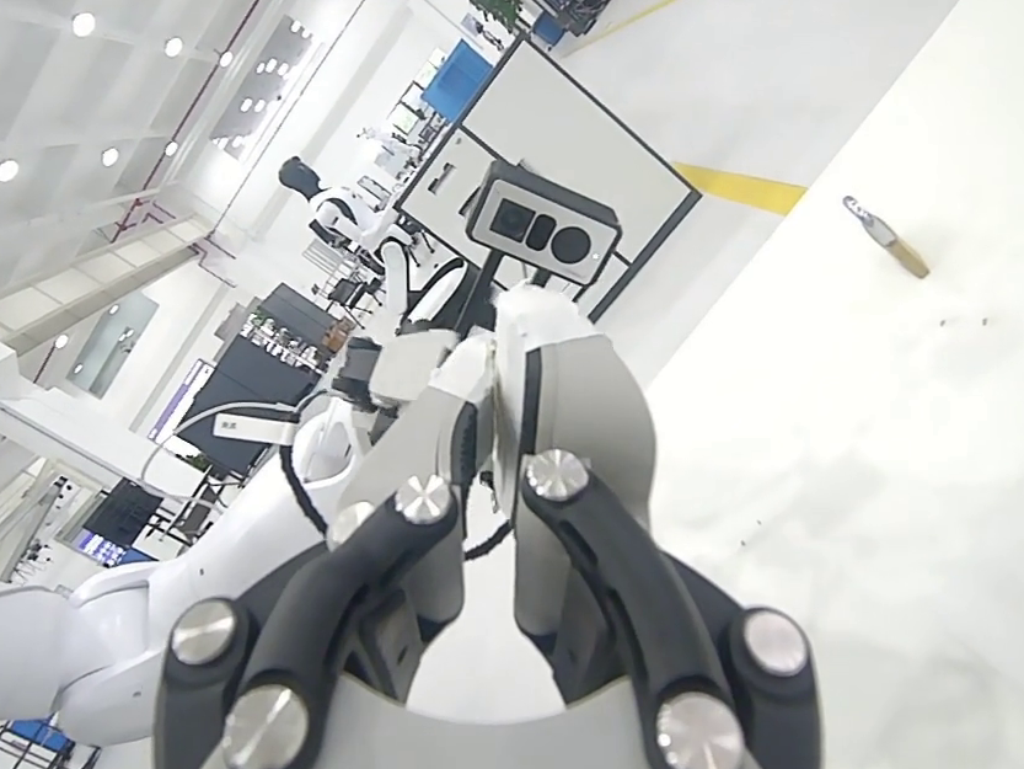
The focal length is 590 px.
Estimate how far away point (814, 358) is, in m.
0.397
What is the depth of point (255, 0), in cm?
551.6
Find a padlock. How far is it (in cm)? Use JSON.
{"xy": [886, 241], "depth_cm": 35.6}
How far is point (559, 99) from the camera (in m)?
1.904
